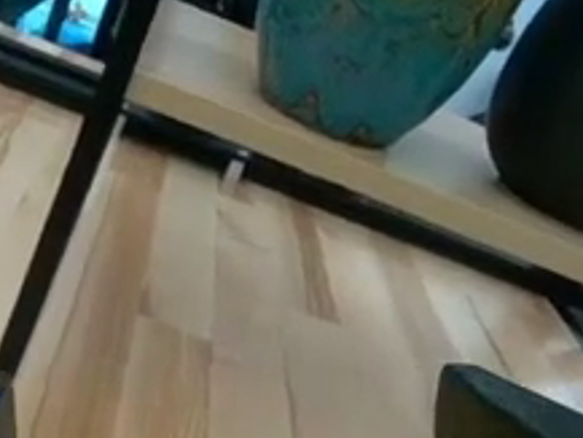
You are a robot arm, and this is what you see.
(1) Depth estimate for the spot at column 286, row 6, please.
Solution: Depth: 34.9 centimetres.
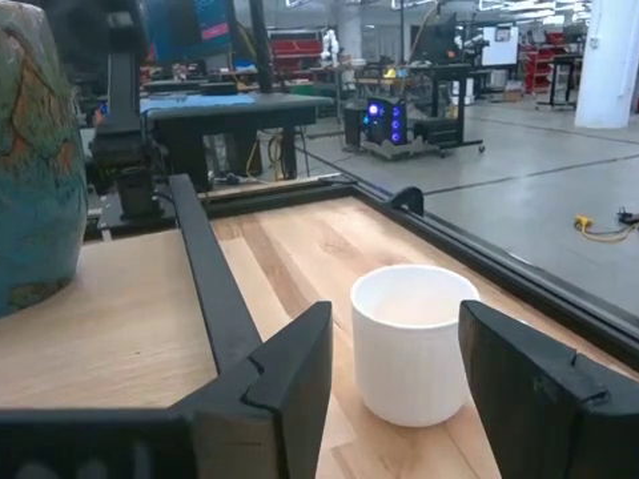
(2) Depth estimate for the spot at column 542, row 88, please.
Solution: Depth: 596.2 centimetres.
